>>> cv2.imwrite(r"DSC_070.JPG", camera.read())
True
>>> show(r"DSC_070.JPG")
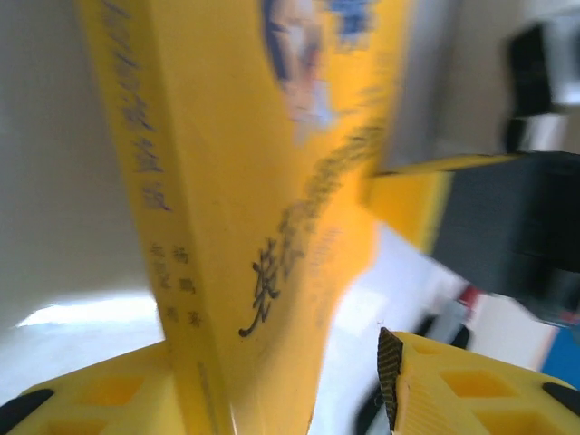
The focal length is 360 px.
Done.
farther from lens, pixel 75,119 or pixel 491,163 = Pixel 491,163
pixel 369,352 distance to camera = 11 inches
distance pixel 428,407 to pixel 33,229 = 4 inches
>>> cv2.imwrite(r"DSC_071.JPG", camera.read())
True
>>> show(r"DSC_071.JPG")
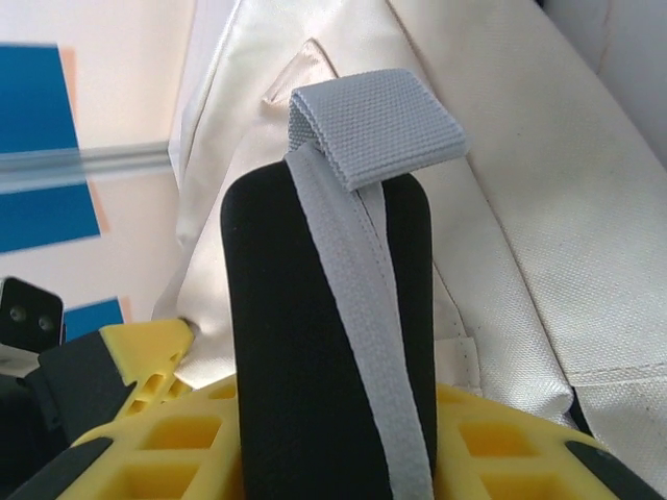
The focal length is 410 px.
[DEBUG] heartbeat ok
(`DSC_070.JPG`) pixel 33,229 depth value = 3 inches
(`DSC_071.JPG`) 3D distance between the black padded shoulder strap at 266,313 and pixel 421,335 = 1 inch
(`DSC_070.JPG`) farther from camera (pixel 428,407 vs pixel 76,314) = Pixel 76,314
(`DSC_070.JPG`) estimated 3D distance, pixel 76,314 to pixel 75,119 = 2 inches
